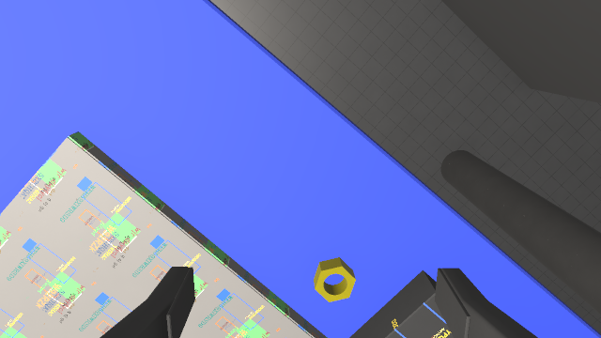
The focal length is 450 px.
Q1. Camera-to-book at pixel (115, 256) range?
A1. 29.9 centimetres.

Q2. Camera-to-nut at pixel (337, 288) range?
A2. 32.3 centimetres.

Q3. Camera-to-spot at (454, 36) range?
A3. 102.4 centimetres.

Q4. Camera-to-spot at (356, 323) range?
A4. 33.9 centimetres.

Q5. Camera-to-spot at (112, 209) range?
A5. 28.9 centimetres.

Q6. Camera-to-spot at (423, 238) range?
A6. 32.1 centimetres.

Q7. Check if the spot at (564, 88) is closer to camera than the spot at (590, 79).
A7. No.

